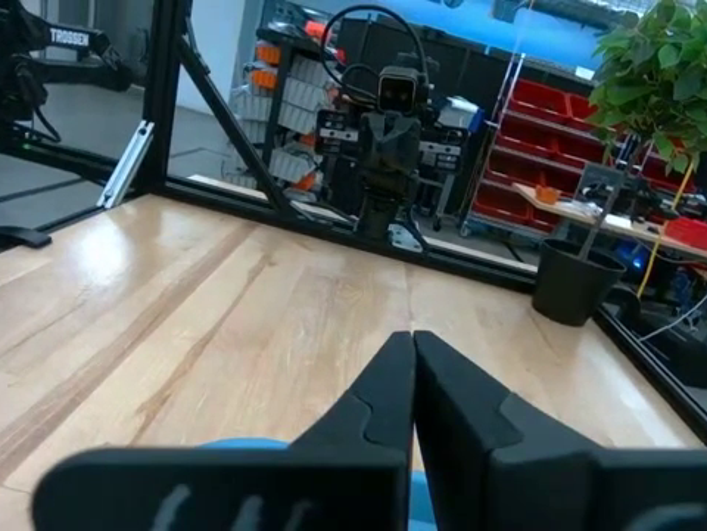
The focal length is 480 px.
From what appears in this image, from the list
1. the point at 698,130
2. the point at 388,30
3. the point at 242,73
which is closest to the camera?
the point at 698,130

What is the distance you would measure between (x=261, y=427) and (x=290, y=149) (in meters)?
2.661

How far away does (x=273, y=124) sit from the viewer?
265.6 centimetres

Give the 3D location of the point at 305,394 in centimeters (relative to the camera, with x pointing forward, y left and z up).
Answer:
(37.5, 3.8, -10.2)

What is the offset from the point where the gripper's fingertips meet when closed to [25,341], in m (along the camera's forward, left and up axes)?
(0.241, 0.253, -0.037)

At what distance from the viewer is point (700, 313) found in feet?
10.019

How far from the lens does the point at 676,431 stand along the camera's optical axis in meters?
0.466

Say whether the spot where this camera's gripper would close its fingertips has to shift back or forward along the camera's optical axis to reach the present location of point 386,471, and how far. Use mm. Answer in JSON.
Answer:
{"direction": "back", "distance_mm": 75}

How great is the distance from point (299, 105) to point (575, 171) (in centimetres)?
276.6

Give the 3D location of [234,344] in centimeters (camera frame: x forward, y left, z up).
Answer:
(41.4, 10.3, -6.8)

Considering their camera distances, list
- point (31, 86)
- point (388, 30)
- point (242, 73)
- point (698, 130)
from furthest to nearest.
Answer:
point (388, 30), point (242, 73), point (31, 86), point (698, 130)

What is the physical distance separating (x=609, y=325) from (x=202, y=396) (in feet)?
1.885

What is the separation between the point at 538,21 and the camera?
4397 millimetres

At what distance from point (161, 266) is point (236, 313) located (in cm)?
11.7

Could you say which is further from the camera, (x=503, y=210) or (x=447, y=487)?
(x=503, y=210)

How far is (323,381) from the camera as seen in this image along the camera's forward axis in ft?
1.306

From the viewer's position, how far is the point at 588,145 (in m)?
4.193

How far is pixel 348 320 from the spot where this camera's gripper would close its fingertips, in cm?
40.2

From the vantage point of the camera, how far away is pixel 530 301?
71.9 cm

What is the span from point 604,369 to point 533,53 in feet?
15.091

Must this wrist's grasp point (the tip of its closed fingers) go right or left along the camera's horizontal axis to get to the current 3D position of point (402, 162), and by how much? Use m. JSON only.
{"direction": "right", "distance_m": 0.044}

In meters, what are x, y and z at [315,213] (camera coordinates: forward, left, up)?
(0.798, 0.062, 0.087)

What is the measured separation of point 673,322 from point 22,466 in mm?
3376

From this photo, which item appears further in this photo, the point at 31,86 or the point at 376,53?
the point at 376,53

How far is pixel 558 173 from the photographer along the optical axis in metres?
4.265

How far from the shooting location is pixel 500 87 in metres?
4.305

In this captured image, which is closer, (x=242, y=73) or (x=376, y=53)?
(x=242, y=73)
